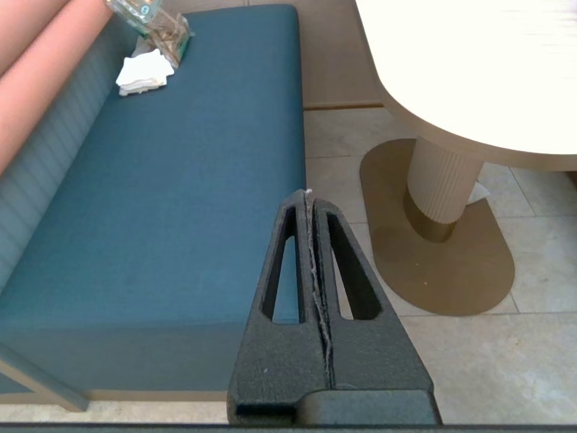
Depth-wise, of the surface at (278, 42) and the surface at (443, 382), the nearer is the surface at (443, 382).
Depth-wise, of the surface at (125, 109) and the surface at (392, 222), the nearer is the surface at (125, 109).
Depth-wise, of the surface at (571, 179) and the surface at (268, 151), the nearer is the surface at (268, 151).
